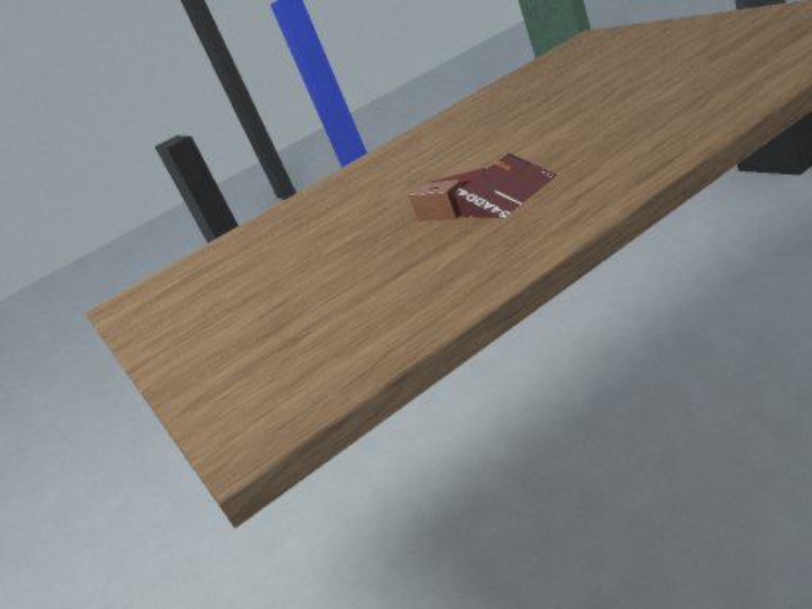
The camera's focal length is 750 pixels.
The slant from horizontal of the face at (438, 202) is 89 deg.
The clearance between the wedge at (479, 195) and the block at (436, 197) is 0.6 cm.
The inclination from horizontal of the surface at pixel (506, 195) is 26 deg.
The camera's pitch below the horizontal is 25 deg.
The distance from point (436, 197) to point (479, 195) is 5.5 cm.
